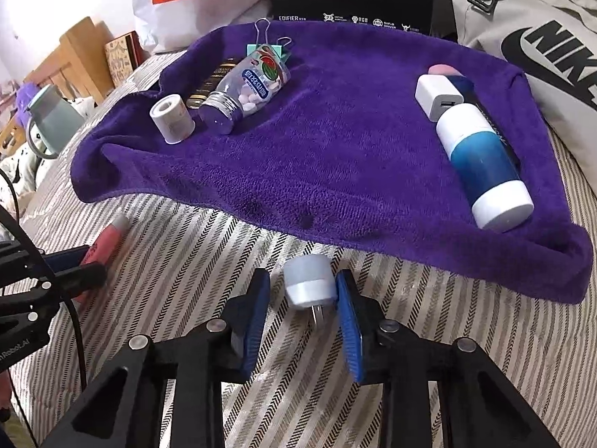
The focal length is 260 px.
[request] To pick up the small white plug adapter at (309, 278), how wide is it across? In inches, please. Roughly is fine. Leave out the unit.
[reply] 1
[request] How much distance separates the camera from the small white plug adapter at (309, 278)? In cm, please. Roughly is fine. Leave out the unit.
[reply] 11
